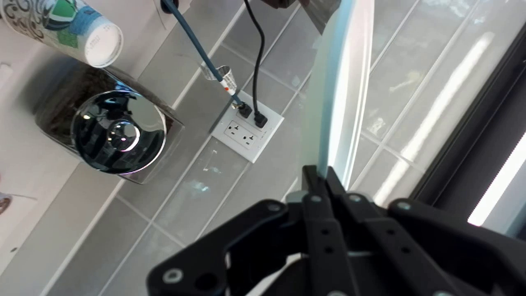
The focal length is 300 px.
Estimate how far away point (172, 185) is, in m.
0.65
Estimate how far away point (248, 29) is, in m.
0.67
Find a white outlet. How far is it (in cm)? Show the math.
Pixel: (236, 130)
Edges: (232, 148), (262, 104)
Size in pixels = √((262 − 232)² + (148 − 104)²) = 53 px
Real size ≈ 11.6 cm
Distance from the camera = focal length × real size ÷ size in pixels = 300 × 11.6 ÷ 53 = 65.7 cm
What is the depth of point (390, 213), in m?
0.12
